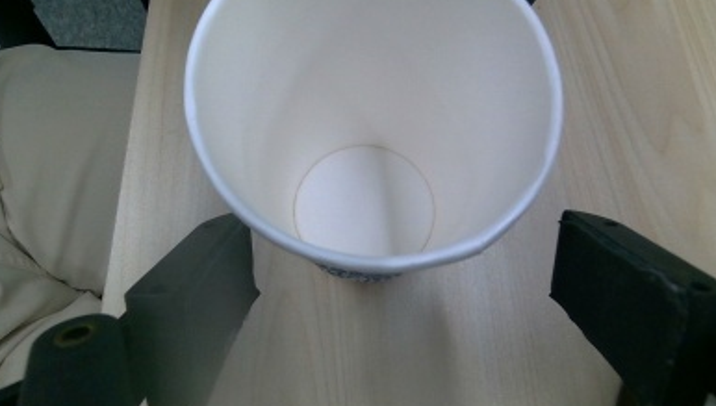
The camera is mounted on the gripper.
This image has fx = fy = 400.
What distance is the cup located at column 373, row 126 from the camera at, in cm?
15.3 centimetres
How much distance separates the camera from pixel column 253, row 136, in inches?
3.7 inches
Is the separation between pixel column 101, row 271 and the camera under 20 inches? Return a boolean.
true
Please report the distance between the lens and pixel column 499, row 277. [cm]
15.8 centimetres
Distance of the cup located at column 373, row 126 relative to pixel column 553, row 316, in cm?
10.0 centimetres
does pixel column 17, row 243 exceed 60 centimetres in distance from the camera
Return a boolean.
false
